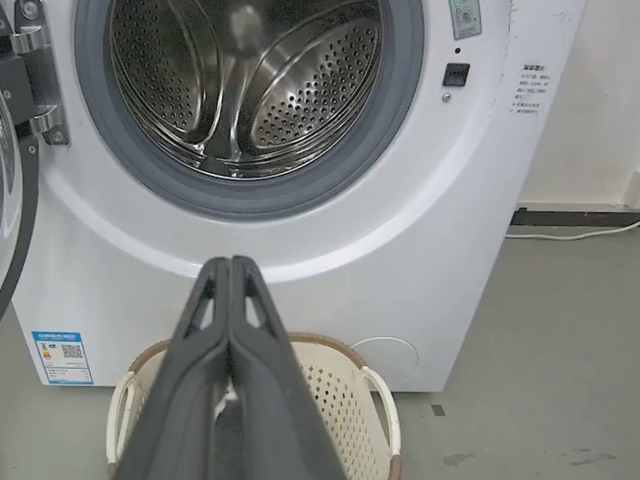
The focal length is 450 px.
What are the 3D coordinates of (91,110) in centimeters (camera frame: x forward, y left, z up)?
(42.2, 23.2, 13.3)

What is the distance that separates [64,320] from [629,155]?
124.6cm

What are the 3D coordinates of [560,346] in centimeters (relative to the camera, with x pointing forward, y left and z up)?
(85.6, -41.8, -18.9)

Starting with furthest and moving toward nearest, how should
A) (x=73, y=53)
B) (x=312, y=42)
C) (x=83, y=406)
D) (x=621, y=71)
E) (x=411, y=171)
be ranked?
(x=621, y=71) → (x=312, y=42) → (x=83, y=406) → (x=411, y=171) → (x=73, y=53)

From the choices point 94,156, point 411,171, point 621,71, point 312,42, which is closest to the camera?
point 94,156

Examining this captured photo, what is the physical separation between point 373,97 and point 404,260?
19.0 centimetres

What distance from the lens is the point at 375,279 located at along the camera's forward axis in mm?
558

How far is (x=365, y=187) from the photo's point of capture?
51.1 centimetres

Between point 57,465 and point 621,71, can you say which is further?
point 621,71

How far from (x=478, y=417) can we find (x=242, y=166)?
511 mm

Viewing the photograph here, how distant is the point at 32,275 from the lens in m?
0.49

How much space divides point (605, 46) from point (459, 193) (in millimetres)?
737

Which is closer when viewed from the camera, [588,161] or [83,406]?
[83,406]

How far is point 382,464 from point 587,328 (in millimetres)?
609

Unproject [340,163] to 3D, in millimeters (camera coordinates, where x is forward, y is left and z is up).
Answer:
(496, -21, 83)

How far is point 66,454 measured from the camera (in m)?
0.55

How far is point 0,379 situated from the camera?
628 millimetres

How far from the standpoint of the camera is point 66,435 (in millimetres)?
568

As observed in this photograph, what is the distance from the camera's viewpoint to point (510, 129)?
0.48 metres

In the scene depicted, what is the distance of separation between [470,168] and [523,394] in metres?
0.44

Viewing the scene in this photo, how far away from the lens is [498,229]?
0.54 metres

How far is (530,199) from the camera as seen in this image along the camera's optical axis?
1169mm
